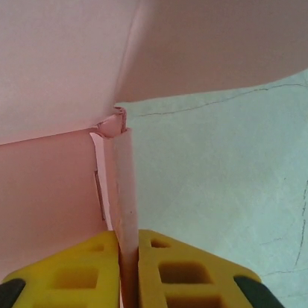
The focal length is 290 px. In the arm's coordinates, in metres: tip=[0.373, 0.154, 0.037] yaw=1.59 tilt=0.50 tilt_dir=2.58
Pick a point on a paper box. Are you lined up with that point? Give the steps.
Paper box: pixel (0, 54)
Where the gripper would land: (111, 224)
Error right in the image ~ -0.039 m
Error up in the image ~ 0.064 m
Image right, in the arm's axes = (cos(yaw), sin(yaw)) = (cos(1.59), sin(1.59)) = (-0.019, 1.000)
Image up, in the arm's axes = (-sin(yaw), cos(yaw)) = (-1.000, -0.019)
Move = error right * image right + error up * image up = -0.039 * (-0.019, 1.000) + 0.064 * (-1.000, -0.019) = (-0.063, -0.040) m
New position = tip + move = (0.373, 0.154) + (-0.063, -0.040) = (0.310, 0.114) m
Length of the move = sqrt((-0.063)**2 + (-0.040)**2) = 0.075 m
Lined up (within 0.02 m)? 0.075 >= 0.02, so no
